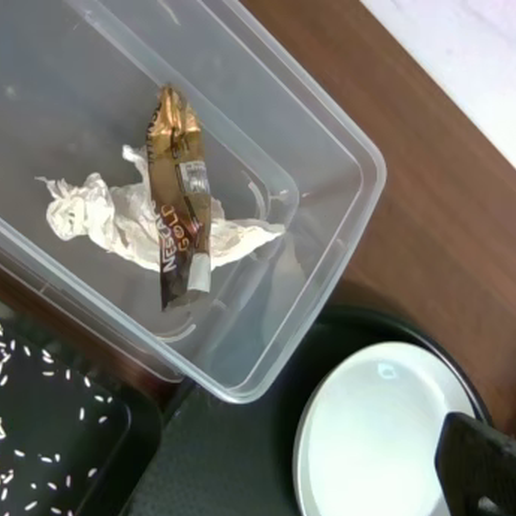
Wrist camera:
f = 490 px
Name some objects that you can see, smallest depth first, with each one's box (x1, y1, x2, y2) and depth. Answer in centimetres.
- brown snack wrapper: [147, 85, 211, 310], 30.5 cm
- crumpled white tissue: [36, 145, 284, 271], 31.0 cm

